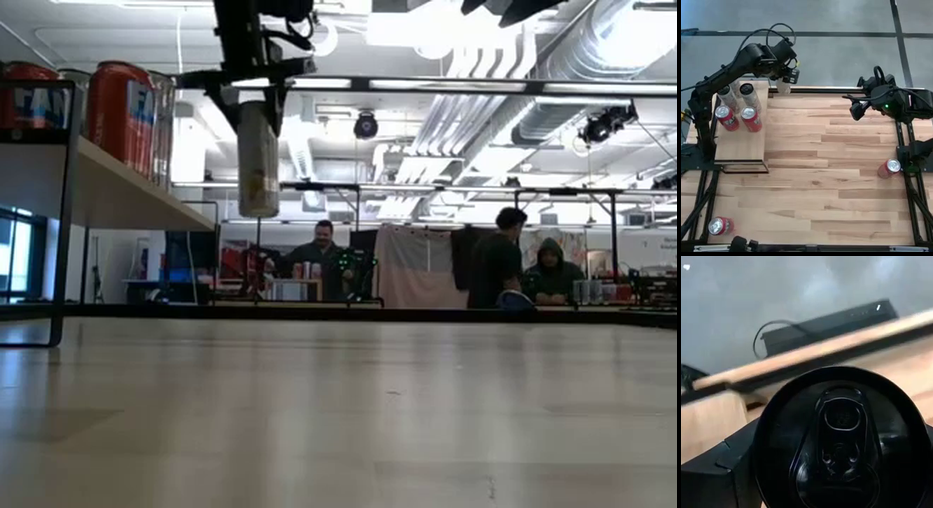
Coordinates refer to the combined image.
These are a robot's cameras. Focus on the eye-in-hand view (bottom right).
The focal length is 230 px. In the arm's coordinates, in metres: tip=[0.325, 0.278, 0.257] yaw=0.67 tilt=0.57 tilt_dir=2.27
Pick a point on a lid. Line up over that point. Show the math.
Lid: pixel (842, 430)
Where the gripper would land: (832, 423)
Error right in the picture ~ 0.000 m
Error up in the picture ~ -0.005 m
Picture right, in the arm's axes = (cos(yaw), sin(yaw)) = (cos(0.67), sin(0.67)) = (0.784, 0.621)
Picture up, in the arm's axes = (-sin(yaw), cos(yaw)) = (-0.621, 0.784)
Move = error right * picture right + error up * picture up = 0.000 * (0.784, 0.621) + (-0.005) * (-0.621, 0.784) = (0.003, -0.004) m
New position = tip + move = (0.325, 0.278) + (0.003, -0.004) = (0.328, 0.274) m
Distance to move = sqrt(0.003**2 + (-0.004)**2) = 0.005 m
Lined up already (within 0.02 m)? 0.005 < 0.02, so yes
